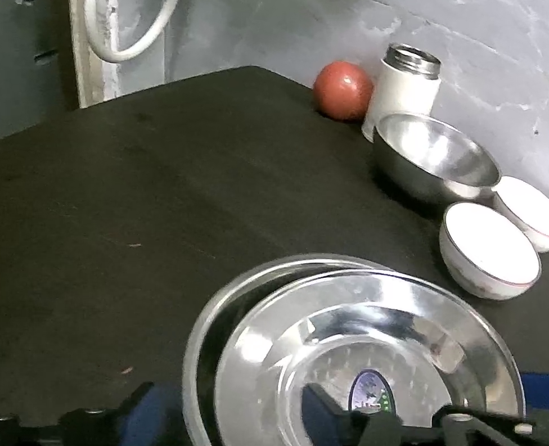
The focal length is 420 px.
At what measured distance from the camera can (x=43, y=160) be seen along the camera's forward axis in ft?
1.116

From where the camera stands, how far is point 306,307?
0.631 feet

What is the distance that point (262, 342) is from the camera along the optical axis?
0.178 meters

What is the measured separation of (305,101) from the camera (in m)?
0.503

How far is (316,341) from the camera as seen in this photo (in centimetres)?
18.7

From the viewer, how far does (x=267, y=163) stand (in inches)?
14.85

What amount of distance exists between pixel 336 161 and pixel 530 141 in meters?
0.209

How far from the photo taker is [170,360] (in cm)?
21.4

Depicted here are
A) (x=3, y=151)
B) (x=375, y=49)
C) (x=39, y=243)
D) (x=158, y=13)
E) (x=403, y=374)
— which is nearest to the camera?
(x=403, y=374)

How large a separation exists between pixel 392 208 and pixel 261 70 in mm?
316

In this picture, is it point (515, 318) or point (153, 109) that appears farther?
point (153, 109)

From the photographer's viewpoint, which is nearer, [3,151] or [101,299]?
[101,299]

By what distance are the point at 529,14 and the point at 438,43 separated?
4.35 inches

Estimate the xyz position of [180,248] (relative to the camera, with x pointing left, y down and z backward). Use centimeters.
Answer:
(6.3, 1.7, -28.0)

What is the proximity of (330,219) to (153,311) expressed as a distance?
0.157 m

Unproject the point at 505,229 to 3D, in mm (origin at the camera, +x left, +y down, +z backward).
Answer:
(-188, -1, -306)

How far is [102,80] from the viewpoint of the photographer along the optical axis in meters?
0.689

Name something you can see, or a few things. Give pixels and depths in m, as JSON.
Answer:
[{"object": "top steel plate", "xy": [372, 348], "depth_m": 0.189}, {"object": "dark counter", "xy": [124, 196], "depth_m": 0.314}]
